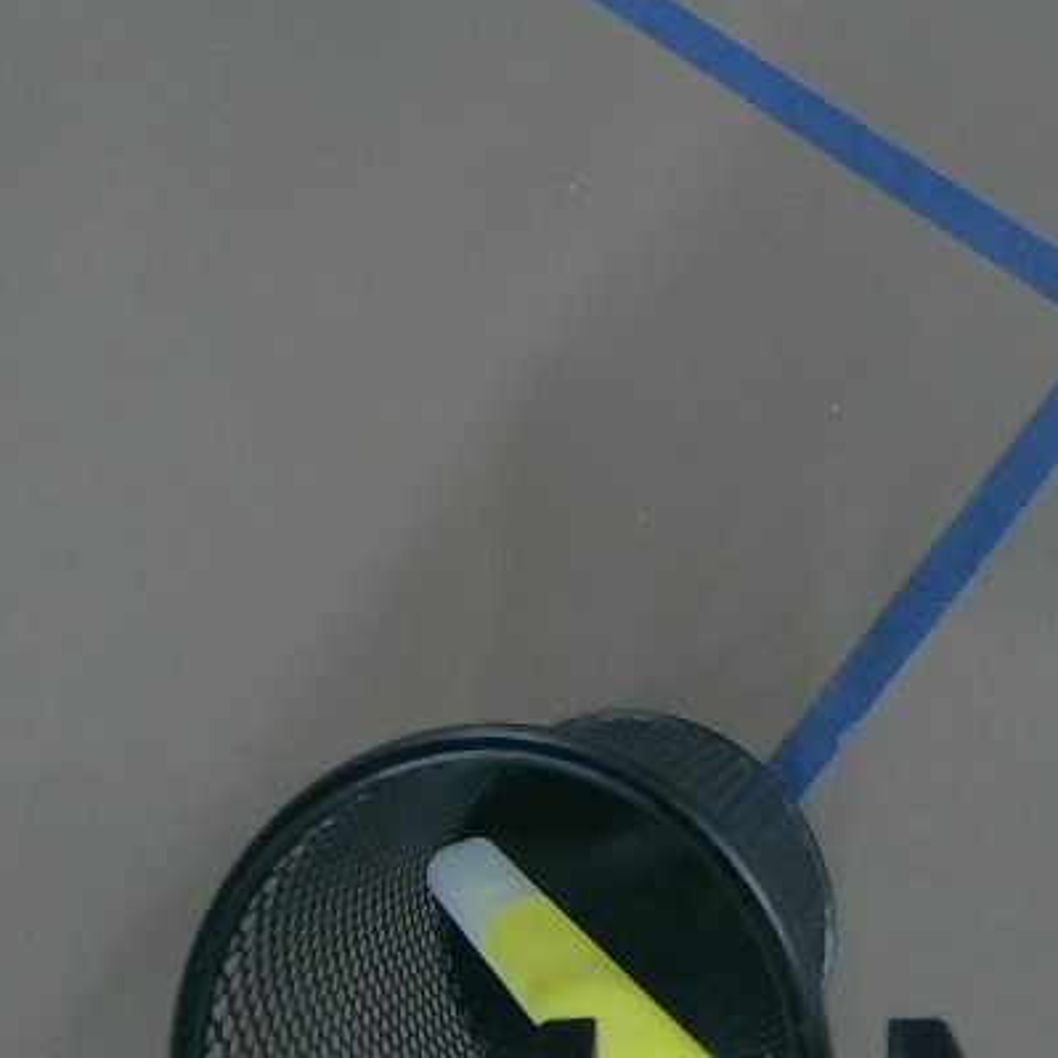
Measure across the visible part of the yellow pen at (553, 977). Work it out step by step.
Actual span ≈ 1.6 cm
Edges: (522, 1009), (591, 939)
Span in the image = sqrt((591 - 522)^2 + (1009 - 939)^2) = 98 px
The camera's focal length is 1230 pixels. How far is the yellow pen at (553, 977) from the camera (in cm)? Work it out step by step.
Distance from the camera = focal length * actual span / span in the image = 1230 * 1.6 / 98 = 20.1 cm
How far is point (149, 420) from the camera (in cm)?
29.2
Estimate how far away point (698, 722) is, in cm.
25.8
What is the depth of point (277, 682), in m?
0.276
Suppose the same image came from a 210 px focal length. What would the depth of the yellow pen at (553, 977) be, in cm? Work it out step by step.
Distance from the camera = focal length * actual span / span in the image = 210 * 1.6 / 98 = 3.4 cm
